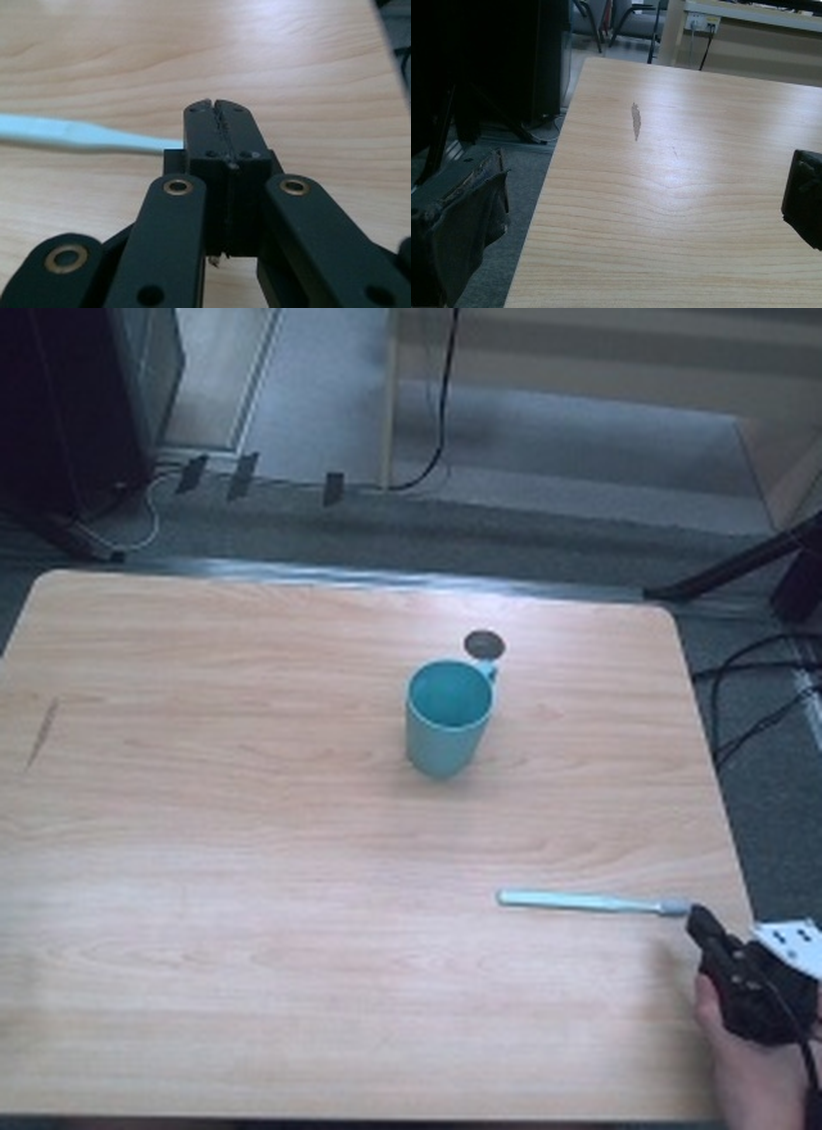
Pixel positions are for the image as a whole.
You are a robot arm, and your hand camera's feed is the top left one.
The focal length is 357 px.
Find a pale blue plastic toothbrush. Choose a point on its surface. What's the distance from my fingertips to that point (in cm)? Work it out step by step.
Where the fingertips would meet: at (213, 131), depth ≈ 11.2 cm
Pale blue plastic toothbrush: at (23, 130), depth ≈ 16.6 cm
Ahead = object depth - fingertip depth = 16.6 - 11.2 = 5.4 cm
Right of the fingertips ≈ -8.5 cm
Down from the fingertips ≈ 0.2 cm
Straight-line distance = √(ahead² + right² + down²) = √(5.4² + (-8.5)² + 0.2²) = 10.1 cm
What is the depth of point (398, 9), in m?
1.232
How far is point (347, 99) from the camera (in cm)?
16.7
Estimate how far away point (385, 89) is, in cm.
17.0
